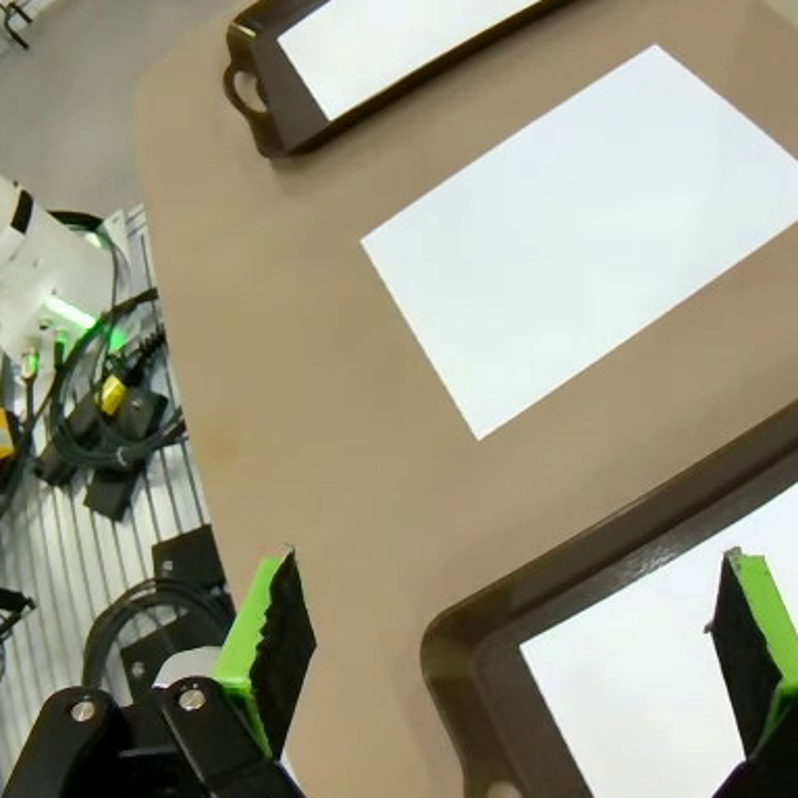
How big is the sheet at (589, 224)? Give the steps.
Physical span ≈ 29.3 cm
Edge pixels: (420, 340), (744, 119)
Span in the image = √((744 - 420)² + (340 - 119)²) = 392 px
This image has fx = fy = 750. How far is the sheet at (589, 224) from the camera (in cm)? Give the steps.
Depth = focal length × physical span / span in the image = 750 × 29.3 / 392 = 56.1 cm
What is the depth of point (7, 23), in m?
3.195
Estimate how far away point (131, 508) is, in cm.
72.4
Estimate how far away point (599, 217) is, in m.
0.530
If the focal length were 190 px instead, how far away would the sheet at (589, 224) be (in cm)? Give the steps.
Depth = focal length × physical span / span in the image = 190 × 29.3 / 392 = 14.2 cm
